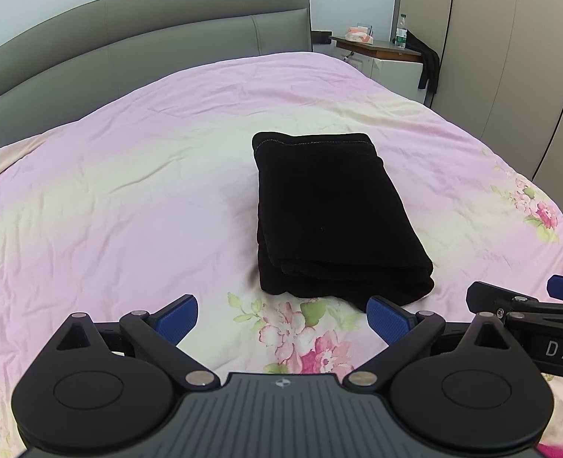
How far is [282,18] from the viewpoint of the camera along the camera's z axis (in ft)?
3.440

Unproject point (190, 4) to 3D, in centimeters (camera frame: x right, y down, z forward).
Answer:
(-38.0, -95.3, 86.5)

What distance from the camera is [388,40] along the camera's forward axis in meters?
1.962

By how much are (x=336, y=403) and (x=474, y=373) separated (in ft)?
0.124

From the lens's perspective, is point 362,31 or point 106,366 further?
point 362,31

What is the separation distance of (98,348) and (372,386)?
75 millimetres

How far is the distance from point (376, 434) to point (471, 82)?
107.49 inches

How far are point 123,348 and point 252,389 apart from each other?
0.157 feet

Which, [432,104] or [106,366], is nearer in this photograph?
[106,366]

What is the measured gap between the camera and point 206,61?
1.019 m

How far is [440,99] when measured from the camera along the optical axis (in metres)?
2.229

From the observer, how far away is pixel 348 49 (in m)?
1.810

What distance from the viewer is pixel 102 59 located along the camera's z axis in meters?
0.824

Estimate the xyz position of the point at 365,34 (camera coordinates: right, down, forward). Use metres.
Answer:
(0.609, -1.430, 1.641)

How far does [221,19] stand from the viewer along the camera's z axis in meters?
0.960

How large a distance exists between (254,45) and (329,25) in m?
1.100

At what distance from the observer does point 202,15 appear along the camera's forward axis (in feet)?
3.001

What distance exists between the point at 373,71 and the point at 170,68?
4.878 ft

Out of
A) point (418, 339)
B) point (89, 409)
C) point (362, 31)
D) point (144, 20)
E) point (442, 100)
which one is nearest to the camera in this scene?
point (89, 409)

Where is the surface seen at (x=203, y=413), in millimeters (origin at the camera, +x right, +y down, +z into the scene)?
(-17, 40, 50)

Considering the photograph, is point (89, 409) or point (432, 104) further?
point (432, 104)

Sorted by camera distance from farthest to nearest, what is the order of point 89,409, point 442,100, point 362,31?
1. point 442,100
2. point 362,31
3. point 89,409

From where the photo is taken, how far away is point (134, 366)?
0.061 meters
